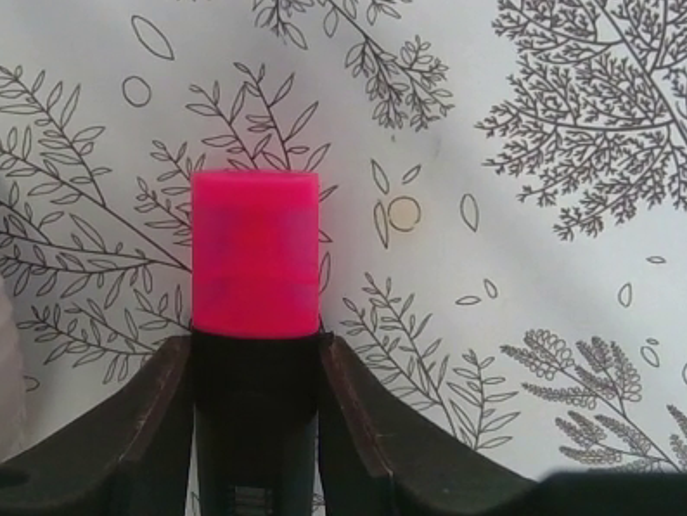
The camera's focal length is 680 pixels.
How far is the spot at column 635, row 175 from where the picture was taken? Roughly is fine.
around 15 cm
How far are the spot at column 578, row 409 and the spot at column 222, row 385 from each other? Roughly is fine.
around 8 cm
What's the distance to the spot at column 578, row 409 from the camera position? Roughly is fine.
around 16 cm
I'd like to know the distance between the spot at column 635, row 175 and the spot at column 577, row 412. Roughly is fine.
around 6 cm
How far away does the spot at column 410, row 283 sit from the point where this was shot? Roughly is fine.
around 15 cm
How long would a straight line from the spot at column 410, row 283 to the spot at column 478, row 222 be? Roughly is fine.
around 2 cm
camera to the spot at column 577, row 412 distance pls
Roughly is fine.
around 16 cm
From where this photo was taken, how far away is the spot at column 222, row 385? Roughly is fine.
around 14 cm
